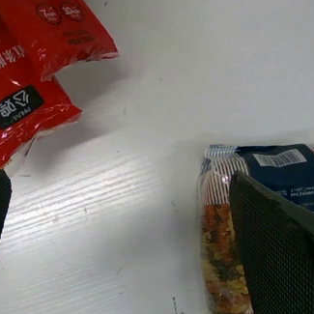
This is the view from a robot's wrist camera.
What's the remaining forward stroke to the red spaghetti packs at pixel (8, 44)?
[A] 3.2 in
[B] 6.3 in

B

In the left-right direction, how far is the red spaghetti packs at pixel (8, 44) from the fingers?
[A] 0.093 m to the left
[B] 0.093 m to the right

A

